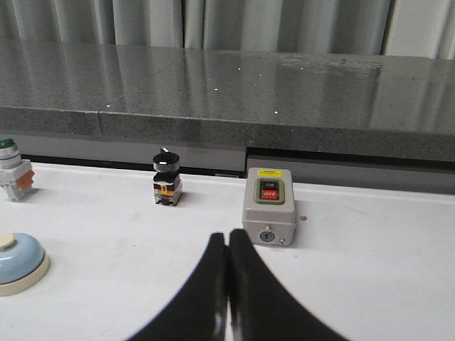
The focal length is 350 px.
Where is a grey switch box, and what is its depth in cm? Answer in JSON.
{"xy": [269, 207], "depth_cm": 38.5}
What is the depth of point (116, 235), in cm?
41.6
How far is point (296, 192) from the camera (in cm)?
51.1
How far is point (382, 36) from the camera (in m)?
1.027
